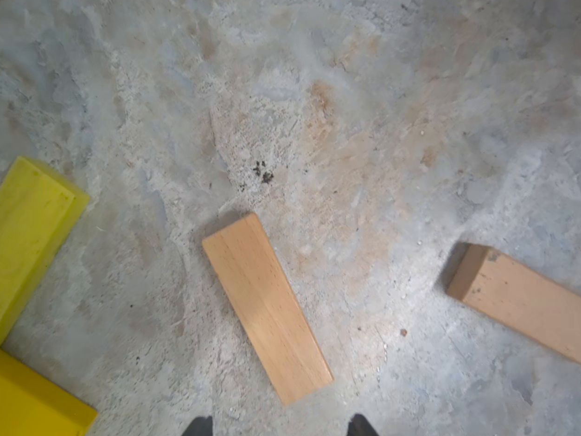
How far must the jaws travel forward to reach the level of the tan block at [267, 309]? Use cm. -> Around 5.5 cm
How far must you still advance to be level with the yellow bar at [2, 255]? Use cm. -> Around 5.8 cm
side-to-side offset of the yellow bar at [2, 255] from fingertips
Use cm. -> 12.3 cm to the left
